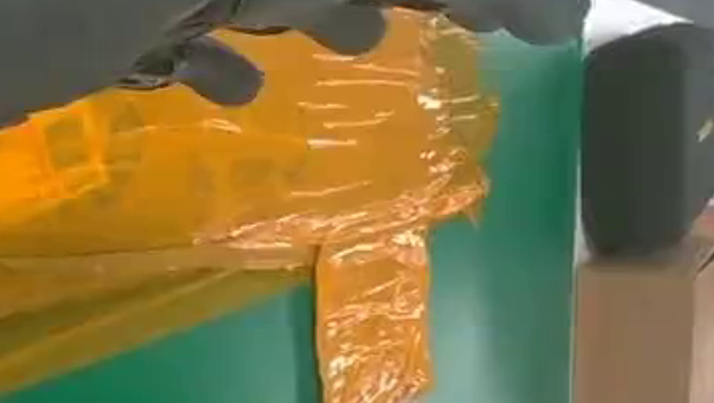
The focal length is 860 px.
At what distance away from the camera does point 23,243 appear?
310mm

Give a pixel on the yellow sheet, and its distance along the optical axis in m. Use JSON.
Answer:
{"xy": [197, 181], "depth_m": 0.390}

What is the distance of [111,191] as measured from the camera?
1.135 feet

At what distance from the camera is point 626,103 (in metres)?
0.873

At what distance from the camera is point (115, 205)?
34.8 cm

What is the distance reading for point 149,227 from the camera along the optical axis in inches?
14.36

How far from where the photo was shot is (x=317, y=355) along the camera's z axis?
48.6cm

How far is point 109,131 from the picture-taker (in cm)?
34.3

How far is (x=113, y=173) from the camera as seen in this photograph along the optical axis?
1.133 ft
